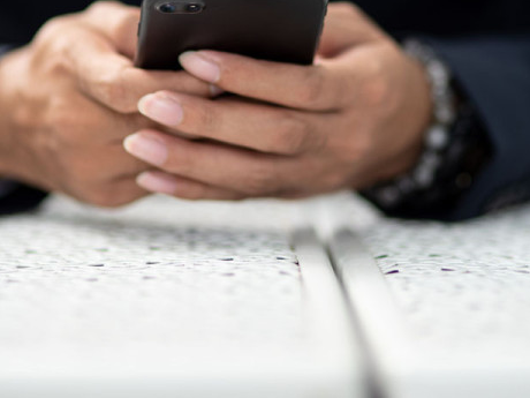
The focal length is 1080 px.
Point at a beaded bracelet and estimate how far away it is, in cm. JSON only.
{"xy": [438, 148], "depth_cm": 49.2}
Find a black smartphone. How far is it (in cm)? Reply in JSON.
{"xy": [231, 20], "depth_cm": 41.0}
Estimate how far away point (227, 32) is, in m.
0.42
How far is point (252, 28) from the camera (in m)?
0.41
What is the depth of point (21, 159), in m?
0.48
